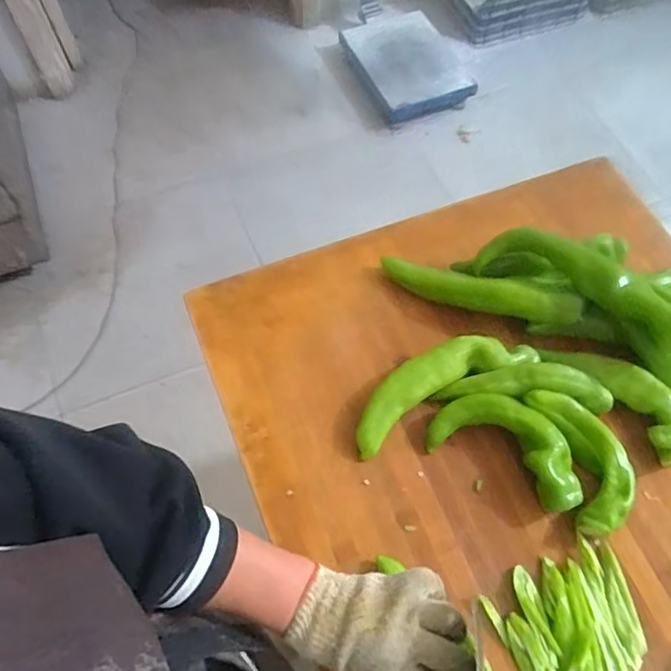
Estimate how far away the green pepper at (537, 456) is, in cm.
55.6
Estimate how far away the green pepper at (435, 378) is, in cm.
58.6
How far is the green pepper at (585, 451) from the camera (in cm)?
55.1
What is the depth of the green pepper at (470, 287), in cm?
62.3
